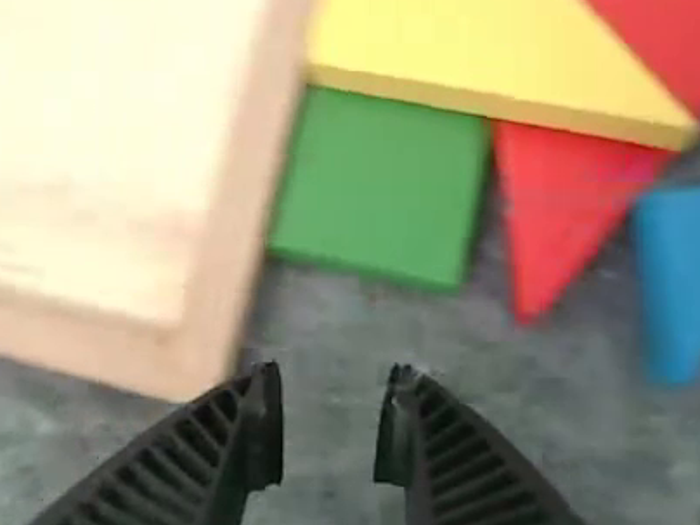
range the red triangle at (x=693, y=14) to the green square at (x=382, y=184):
7.2 cm.
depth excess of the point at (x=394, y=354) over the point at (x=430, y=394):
3.3 cm.
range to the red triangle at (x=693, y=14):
16.0 cm.
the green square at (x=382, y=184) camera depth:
14.8 cm.
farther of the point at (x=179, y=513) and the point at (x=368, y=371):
The point at (x=368, y=371).
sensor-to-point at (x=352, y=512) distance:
14.4 cm.
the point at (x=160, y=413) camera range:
14.7 cm.
